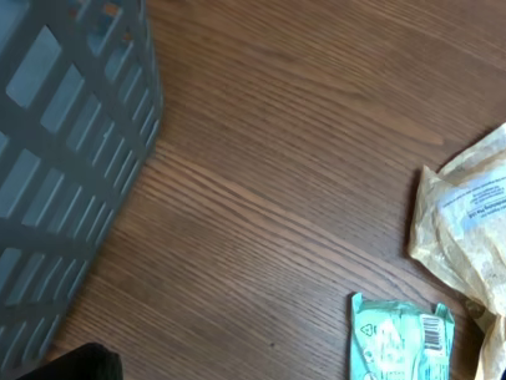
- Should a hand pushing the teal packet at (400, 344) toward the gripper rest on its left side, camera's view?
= no
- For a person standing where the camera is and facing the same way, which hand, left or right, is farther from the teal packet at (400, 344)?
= left
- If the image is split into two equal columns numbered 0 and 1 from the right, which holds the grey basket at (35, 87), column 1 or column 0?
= column 1
